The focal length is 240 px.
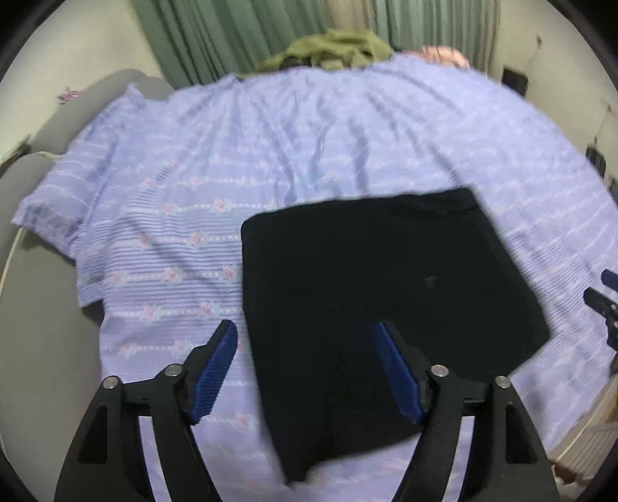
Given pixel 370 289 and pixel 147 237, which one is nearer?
pixel 370 289

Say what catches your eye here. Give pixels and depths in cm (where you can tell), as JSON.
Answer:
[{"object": "olive-green garment", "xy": [331, 50]}, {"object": "lilac flowered bedsheet", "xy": [240, 154], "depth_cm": 40.5}]

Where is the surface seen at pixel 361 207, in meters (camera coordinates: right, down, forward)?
(0.061, -0.061, 0.251)

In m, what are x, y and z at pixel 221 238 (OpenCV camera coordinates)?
(-0.121, -0.035, 0.324)

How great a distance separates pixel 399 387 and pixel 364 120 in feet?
1.851

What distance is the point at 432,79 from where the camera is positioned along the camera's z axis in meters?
0.611

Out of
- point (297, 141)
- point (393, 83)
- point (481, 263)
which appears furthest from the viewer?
point (393, 83)

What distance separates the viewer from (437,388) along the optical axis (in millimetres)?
62

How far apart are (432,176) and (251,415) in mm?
475

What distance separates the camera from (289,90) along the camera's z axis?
65.9 centimetres

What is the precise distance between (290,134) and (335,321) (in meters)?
0.457

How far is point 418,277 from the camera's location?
8.03 inches

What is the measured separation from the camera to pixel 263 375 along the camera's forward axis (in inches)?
7.87

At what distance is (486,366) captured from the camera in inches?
6.12

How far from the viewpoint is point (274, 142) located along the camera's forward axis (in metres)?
0.460

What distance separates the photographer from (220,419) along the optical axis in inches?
9.40

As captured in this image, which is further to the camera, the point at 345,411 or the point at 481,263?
the point at 481,263

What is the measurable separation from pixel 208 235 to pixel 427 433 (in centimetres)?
33.4
